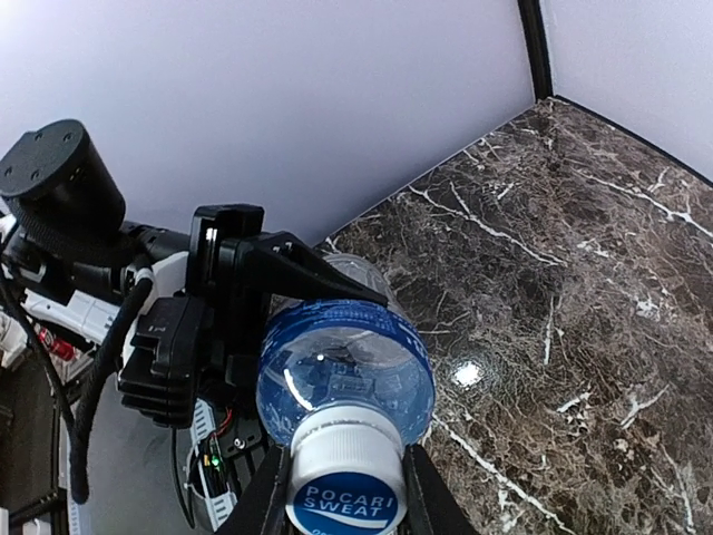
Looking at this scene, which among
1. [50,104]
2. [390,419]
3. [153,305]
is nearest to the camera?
[390,419]

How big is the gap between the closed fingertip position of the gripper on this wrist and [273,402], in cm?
4.7

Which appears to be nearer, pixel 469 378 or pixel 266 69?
pixel 469 378

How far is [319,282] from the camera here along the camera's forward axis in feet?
0.590

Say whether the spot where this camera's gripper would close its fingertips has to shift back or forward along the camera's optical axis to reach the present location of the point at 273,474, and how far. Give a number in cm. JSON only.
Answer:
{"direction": "back", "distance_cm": 1.8}

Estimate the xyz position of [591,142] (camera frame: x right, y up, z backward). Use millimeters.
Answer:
(396, 204, -507)

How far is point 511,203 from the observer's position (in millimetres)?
506

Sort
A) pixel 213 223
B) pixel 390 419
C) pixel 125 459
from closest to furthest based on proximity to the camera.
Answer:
pixel 390 419 < pixel 213 223 < pixel 125 459

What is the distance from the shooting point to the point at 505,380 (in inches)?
14.75

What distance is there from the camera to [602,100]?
0.527 metres

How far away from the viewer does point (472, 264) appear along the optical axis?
479 millimetres

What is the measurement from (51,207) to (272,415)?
14.1cm

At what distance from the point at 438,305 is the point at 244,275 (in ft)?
1.100

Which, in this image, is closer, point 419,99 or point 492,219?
point 492,219

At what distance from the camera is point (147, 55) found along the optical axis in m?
0.390

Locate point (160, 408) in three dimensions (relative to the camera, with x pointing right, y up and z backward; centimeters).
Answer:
(-6.0, -4.6, -10.8)

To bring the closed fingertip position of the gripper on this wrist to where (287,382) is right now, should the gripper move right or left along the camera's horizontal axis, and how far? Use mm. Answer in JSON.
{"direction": "left", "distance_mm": 21}

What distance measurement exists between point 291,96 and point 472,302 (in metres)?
0.372

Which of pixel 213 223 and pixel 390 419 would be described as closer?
pixel 390 419

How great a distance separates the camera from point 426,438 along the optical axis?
0.374m

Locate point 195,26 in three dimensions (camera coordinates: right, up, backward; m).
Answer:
(-0.192, 0.308, -0.393)

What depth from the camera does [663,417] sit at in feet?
0.886

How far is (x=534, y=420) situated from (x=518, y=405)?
2.5cm

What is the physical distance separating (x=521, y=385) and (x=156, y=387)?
367 mm

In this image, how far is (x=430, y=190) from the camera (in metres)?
0.590

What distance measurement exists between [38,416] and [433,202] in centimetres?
103.4

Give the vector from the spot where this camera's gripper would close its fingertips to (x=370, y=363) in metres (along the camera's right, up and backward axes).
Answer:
(0.008, 0.019, -0.036)
